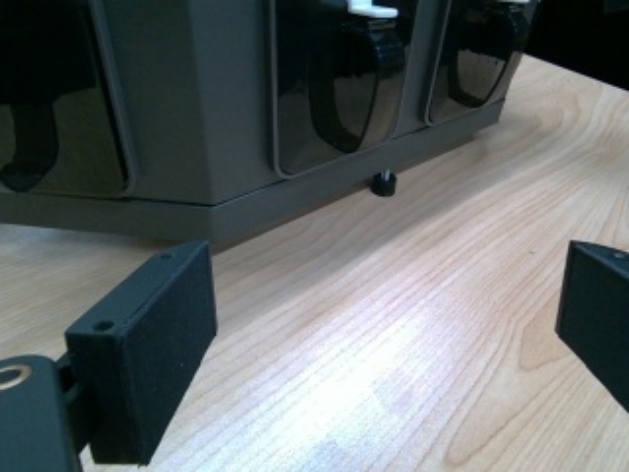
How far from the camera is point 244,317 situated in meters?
0.175

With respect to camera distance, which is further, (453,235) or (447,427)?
(453,235)

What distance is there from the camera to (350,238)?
21.9 cm

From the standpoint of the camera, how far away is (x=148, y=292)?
0.250 ft

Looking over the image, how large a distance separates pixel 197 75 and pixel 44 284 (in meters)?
0.109

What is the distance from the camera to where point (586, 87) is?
465 mm

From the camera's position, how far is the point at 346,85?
0.169 metres

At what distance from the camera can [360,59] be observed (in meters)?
0.160

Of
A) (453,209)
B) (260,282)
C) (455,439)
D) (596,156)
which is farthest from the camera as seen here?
(596,156)

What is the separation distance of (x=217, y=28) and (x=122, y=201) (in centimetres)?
7.7

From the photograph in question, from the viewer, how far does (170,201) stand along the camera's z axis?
17.2cm

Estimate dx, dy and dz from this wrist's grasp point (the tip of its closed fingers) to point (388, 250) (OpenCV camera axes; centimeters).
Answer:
(1.9, 0.0, 10.2)

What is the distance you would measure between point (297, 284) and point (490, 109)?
0.208m

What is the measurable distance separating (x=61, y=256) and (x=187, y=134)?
8.9 cm

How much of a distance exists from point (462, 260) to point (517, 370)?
0.064 m

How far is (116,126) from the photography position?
14.8cm

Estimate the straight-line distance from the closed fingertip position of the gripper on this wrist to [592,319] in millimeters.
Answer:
49

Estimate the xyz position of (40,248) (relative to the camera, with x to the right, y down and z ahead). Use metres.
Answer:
(-0.119, 0.006, 0.196)

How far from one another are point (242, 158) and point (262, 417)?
0.311ft

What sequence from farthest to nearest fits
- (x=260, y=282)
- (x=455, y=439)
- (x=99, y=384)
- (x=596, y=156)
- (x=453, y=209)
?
1. (x=596, y=156)
2. (x=453, y=209)
3. (x=260, y=282)
4. (x=455, y=439)
5. (x=99, y=384)

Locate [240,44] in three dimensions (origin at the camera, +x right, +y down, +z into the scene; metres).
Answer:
(-0.024, -0.064, 0.144)

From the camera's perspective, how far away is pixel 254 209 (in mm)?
188

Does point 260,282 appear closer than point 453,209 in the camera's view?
Yes

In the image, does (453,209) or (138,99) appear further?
(453,209)

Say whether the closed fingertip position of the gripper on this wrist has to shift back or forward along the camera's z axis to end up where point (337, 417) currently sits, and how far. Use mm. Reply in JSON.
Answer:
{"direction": "forward", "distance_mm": 32}

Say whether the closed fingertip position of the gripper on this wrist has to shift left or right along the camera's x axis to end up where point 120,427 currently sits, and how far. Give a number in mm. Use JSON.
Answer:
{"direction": "left", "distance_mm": 49}

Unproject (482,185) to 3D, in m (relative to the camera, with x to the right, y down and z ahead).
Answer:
(0.110, -0.033, 0.271)
